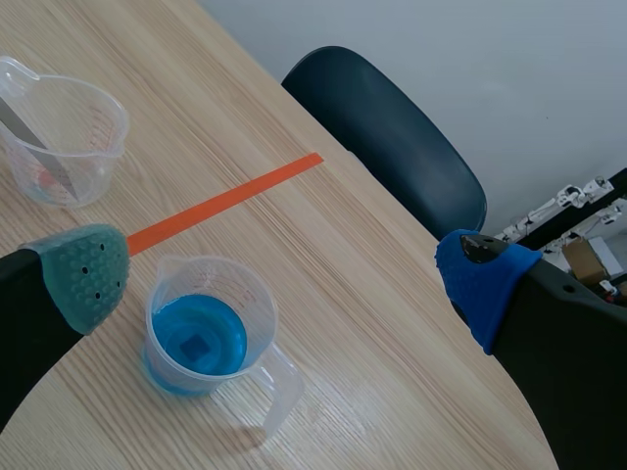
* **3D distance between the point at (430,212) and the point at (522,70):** 0.890 m
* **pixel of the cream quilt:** not in view
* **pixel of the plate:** plate not found
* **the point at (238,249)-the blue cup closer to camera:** the blue cup
